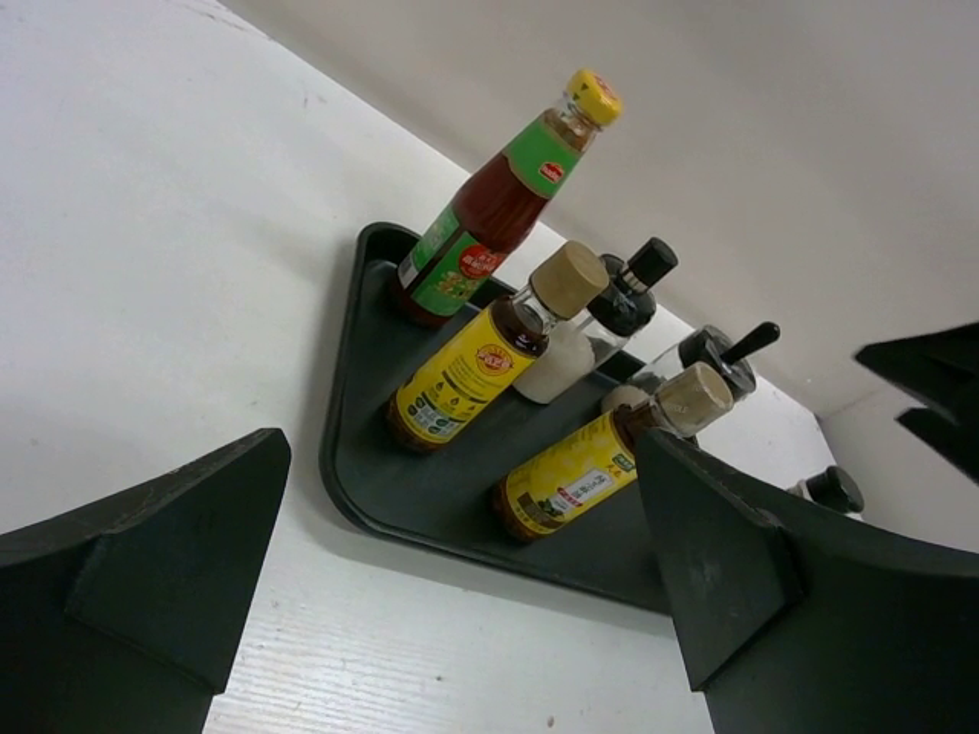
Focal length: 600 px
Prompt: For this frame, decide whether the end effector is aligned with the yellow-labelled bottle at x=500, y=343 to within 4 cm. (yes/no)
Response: no

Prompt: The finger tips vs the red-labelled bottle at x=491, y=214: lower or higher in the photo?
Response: lower

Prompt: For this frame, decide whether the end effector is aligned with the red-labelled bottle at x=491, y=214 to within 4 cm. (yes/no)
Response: no

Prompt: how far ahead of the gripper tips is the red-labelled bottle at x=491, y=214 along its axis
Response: 219 mm

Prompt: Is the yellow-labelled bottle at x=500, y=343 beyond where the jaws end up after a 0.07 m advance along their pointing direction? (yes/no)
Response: yes

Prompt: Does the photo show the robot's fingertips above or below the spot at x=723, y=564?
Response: above

